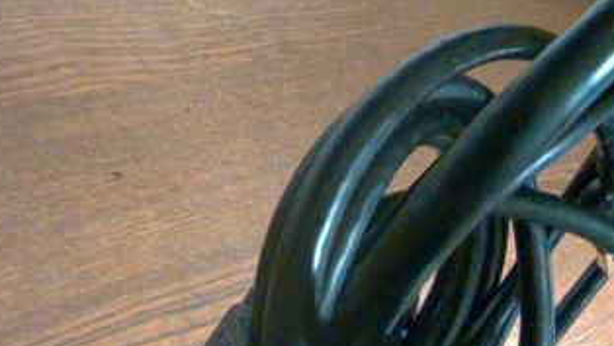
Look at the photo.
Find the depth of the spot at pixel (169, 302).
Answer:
36.0 centimeters
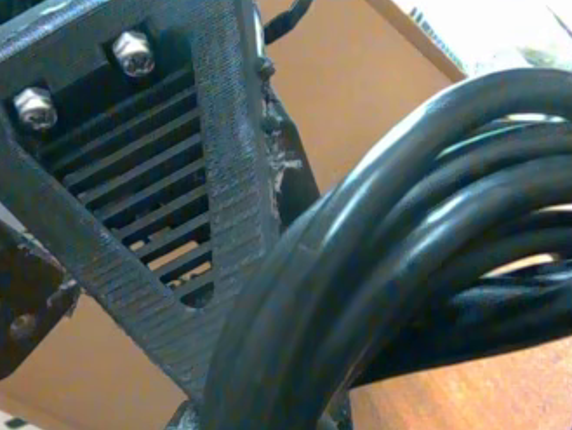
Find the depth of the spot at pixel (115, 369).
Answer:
91.6 centimeters
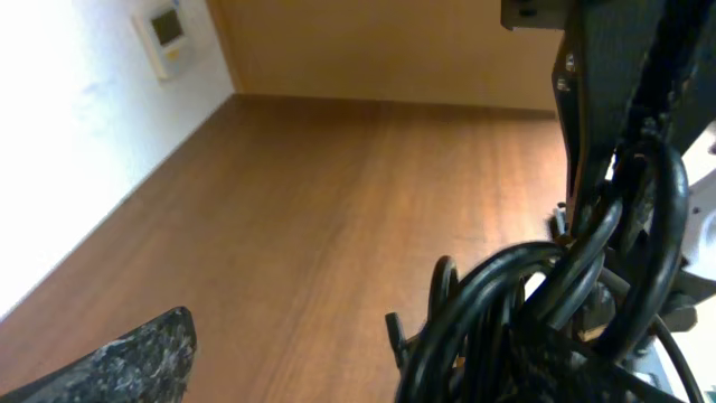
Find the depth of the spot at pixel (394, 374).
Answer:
40.8 centimeters
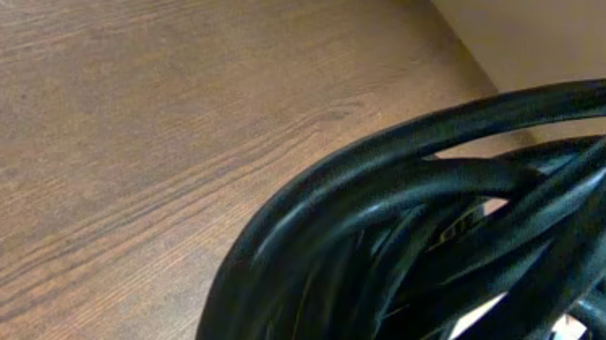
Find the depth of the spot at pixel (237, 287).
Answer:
8.5 centimeters
